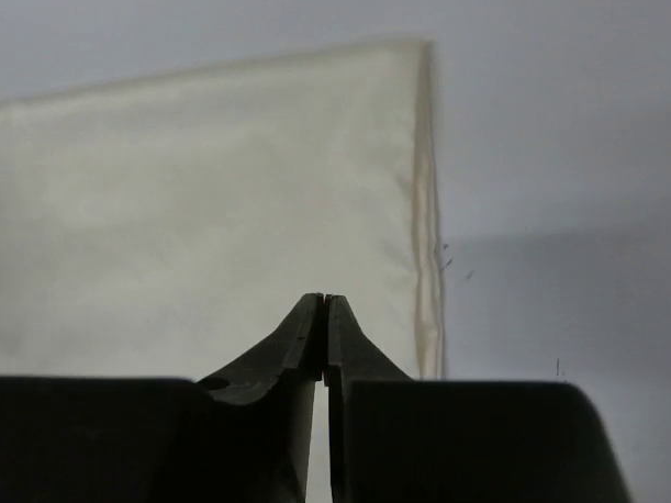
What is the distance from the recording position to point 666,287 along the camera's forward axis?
219 mm

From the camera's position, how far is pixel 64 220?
1.111 ft

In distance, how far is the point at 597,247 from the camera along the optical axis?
0.745 ft

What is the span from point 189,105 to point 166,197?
66 mm

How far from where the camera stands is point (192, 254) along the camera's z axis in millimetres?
305

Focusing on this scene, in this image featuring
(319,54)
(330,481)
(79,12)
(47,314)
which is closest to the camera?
(330,481)

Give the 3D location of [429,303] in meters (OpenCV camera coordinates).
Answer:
(0.056, 0.031, 0.256)

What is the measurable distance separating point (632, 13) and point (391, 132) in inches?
5.25

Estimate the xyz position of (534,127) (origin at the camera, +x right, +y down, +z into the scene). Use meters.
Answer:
(0.108, -0.067, 0.232)

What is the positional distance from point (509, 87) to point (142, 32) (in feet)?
0.814

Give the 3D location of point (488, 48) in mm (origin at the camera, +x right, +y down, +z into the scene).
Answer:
(84, -112, 235)

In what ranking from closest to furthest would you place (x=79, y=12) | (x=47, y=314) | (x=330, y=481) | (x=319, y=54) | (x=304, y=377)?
1. (x=330, y=481)
2. (x=304, y=377)
3. (x=319, y=54)
4. (x=79, y=12)
5. (x=47, y=314)

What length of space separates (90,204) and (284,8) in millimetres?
204

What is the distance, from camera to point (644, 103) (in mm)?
215

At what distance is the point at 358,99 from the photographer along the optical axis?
0.257 m

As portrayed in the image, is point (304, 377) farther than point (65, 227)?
No

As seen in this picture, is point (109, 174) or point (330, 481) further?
point (109, 174)

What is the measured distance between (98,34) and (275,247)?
206mm

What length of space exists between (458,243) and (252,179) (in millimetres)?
138

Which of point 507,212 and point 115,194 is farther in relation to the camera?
point 115,194

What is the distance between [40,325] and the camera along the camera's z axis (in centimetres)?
35.6

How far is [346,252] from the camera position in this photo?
0.882ft

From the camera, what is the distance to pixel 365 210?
0.263 metres
